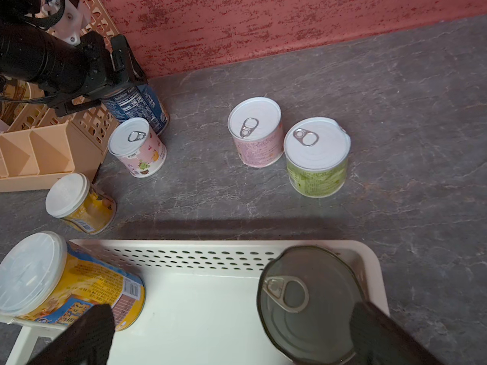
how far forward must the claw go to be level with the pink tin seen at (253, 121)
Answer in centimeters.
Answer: That'd be 28.8 cm.
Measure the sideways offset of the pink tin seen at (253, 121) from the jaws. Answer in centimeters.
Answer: From here, 3.4 cm right.
